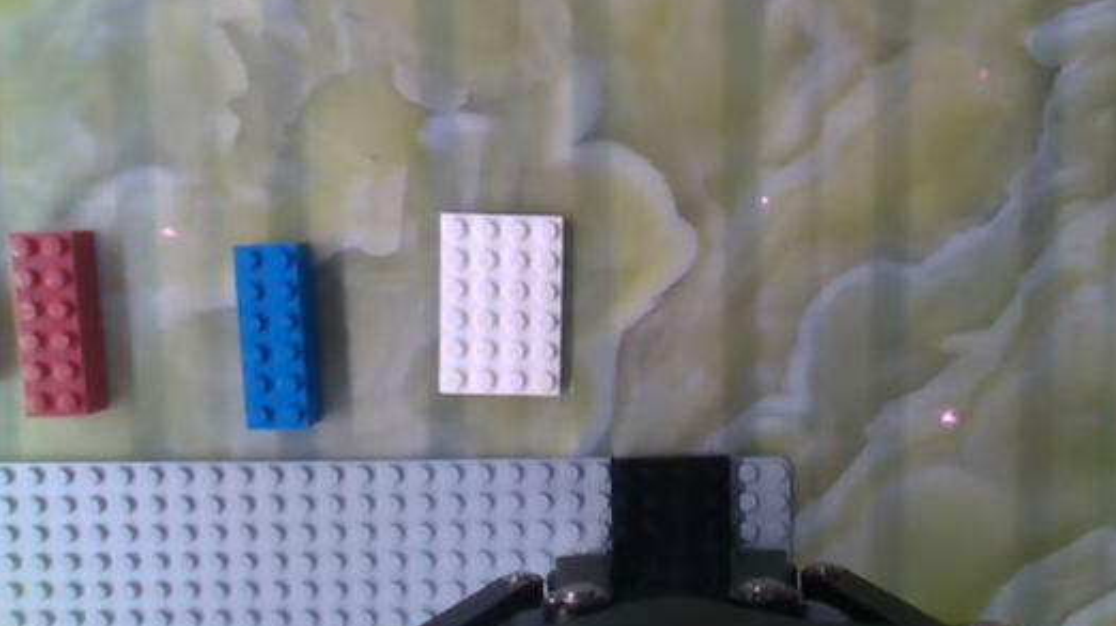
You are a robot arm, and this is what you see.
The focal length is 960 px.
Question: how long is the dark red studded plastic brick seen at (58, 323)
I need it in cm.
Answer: approx. 4.7 cm

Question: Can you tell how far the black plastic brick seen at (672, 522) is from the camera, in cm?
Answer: approx. 24.7 cm

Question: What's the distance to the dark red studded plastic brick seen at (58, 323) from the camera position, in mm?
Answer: approx. 247 mm

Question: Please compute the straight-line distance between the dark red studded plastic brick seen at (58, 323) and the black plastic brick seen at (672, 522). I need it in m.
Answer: approx. 0.165 m

